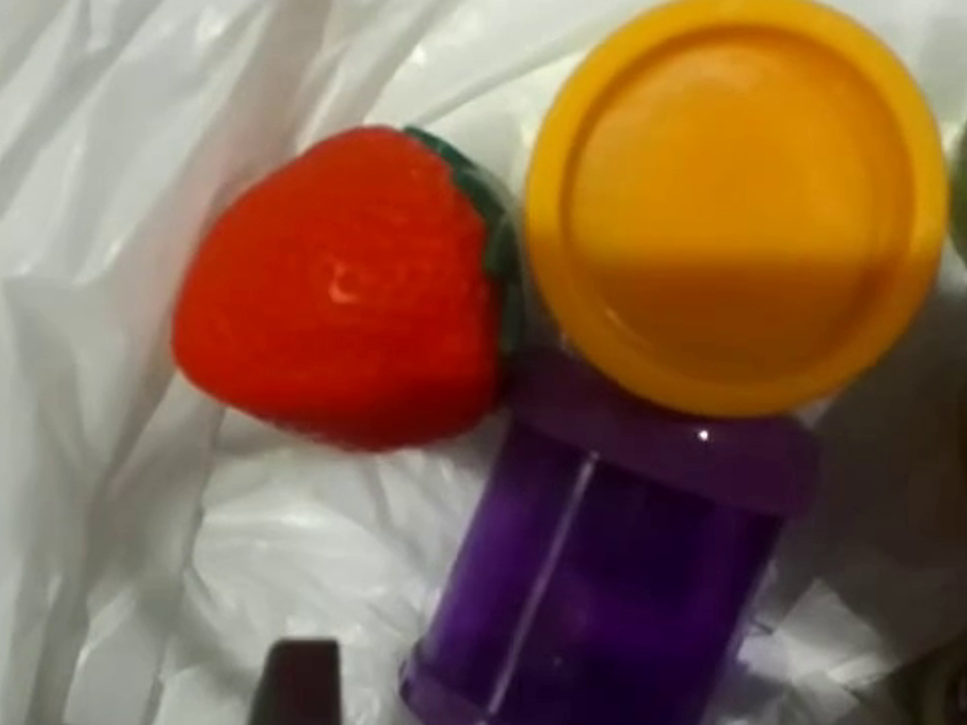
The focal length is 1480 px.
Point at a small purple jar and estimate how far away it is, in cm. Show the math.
Pixel: (569, 663)
Edge pixels: (469, 532), (742, 630)
Apparent span = sqrt((742 - 469)^2 + (630 - 532)^2) = 290 px
Physical span ≈ 4.1 cm
Depth = focal length * physical span / apparent span = 1480 * 4.1 / 290 = 20.9 cm
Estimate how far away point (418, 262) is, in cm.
19.6
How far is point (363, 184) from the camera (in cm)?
19.9
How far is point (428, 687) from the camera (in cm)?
21.3
